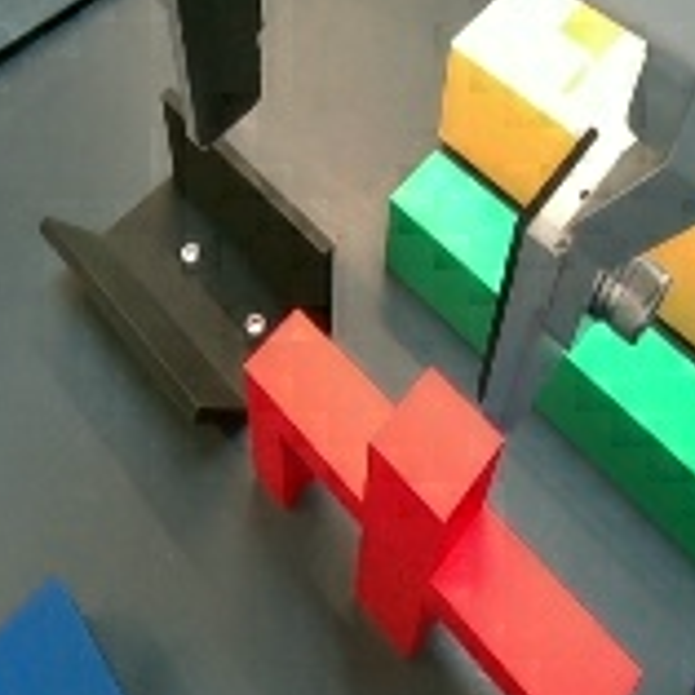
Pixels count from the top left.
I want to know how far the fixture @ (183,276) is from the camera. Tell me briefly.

The distance from the camera to the fixture @ (183,276) is 359 mm.

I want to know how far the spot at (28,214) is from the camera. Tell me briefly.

The distance from the camera to the spot at (28,214) is 383 mm.

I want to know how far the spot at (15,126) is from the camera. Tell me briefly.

The distance from the camera to the spot at (15,126) is 415 mm.

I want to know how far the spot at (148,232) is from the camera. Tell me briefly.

The distance from the camera to the spot at (148,232) is 372 mm.

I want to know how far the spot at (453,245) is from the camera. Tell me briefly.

The distance from the camera to the spot at (453,245) is 334 mm.

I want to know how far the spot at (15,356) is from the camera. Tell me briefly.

The distance from the camera to the spot at (15,356) is 340 mm.

